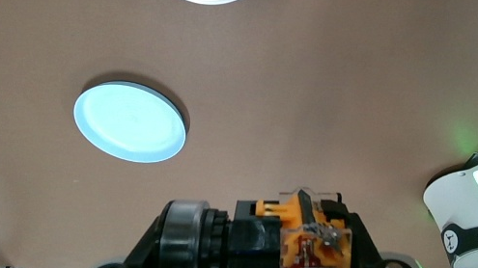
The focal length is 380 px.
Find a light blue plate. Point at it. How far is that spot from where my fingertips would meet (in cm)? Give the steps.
Where the fingertips would meet: pixel (257, 227), depth ~ 16.4 cm
Light blue plate: pixel (124, 118), depth ~ 63.8 cm
Ahead = object depth - fingertip depth = 63.8 - 16.4 = 47.4 cm
Right of the fingertips ~ -26.0 cm
Down from the fingertips ~ -1.4 cm
Straight-line distance = sqrt(ahead**2 + right**2 + down**2) = sqrt(47.4**2 + (-26.0)**2 + (-1.4)**2) = 54.1 cm
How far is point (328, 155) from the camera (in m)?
0.685
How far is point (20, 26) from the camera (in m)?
0.530
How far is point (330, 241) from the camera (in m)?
0.125
